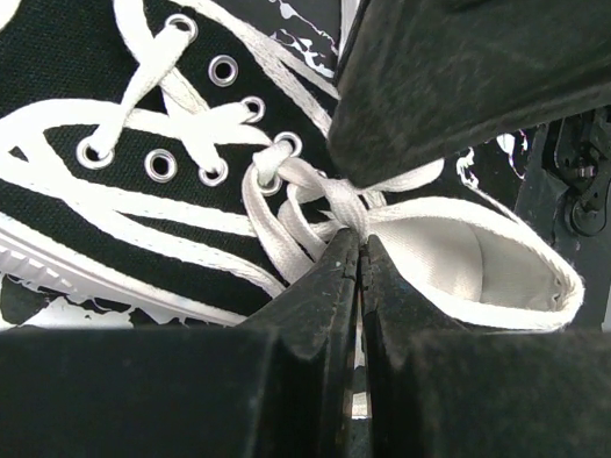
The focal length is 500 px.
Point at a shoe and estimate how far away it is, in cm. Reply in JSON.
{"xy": [106, 160], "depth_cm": 12.5}
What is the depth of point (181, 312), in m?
0.142
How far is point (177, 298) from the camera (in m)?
0.138
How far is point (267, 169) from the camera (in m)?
0.132
